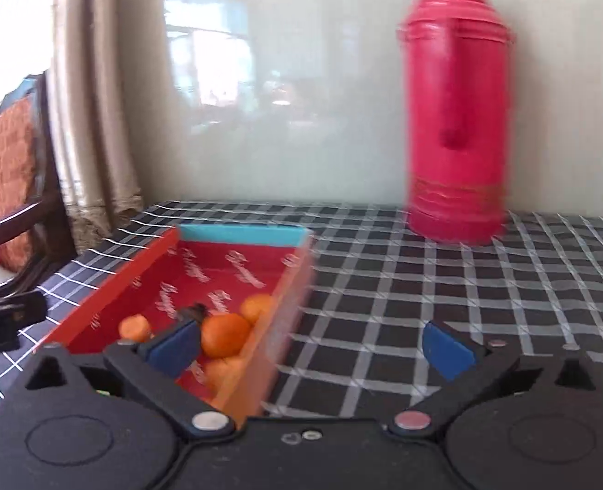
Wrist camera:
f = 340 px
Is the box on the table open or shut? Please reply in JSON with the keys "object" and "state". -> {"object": "box", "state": "open"}
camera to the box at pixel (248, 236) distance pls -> 37.5 cm
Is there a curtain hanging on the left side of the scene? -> Yes, a beige curtain hangs on the left.
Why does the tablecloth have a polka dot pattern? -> It's checked, not polka dot.
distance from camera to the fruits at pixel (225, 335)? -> 25.0 cm
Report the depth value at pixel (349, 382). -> 24.0 cm
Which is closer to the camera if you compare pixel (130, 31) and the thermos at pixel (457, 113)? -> The thermos at pixel (457, 113)
